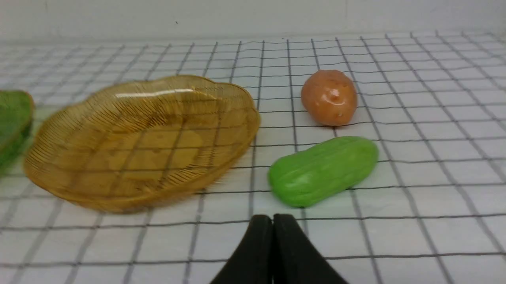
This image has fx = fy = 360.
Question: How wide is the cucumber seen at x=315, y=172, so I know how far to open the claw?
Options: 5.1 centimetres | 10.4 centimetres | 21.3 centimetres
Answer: 5.1 centimetres

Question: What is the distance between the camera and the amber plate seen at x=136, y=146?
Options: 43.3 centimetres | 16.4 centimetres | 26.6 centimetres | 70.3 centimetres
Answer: 43.3 centimetres

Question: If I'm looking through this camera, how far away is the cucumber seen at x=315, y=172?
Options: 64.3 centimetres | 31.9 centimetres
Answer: 31.9 centimetres

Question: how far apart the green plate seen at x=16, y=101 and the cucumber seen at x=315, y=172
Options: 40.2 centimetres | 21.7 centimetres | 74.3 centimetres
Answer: 40.2 centimetres

